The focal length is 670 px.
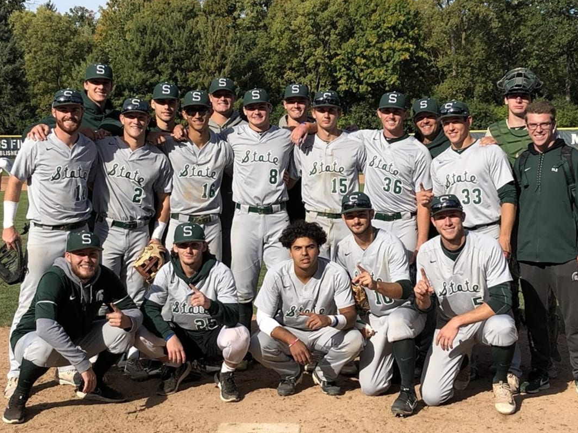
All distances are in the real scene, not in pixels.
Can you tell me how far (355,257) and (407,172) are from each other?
0.94 meters

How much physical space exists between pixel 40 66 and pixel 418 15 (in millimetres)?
28660

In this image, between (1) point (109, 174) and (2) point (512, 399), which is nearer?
(2) point (512, 399)

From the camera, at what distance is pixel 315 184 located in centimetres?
599

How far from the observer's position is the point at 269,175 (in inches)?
237

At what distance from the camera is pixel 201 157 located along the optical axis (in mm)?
6008

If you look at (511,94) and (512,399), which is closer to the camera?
(512,399)

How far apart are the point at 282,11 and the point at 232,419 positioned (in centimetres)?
4814

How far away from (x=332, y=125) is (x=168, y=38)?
3687 centimetres

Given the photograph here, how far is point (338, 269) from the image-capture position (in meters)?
5.26

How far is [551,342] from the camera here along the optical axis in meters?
5.64

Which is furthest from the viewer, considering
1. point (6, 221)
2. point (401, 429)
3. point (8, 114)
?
point (8, 114)

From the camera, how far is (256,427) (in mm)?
4608

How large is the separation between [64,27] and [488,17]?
3203cm

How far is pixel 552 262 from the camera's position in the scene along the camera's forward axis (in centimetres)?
512

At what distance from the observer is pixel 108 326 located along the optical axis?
506 centimetres

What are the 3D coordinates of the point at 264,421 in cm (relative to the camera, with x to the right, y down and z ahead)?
(-17, 145, 472)

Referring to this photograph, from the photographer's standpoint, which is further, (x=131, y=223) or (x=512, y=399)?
(x=131, y=223)

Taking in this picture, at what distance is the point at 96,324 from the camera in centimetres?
515

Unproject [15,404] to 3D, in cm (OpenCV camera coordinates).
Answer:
(-193, 133, 475)

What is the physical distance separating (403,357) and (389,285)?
1.80ft

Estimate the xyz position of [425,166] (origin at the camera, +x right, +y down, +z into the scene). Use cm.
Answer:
(119, -44, 580)

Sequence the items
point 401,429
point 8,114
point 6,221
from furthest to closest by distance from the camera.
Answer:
point 8,114 → point 6,221 → point 401,429
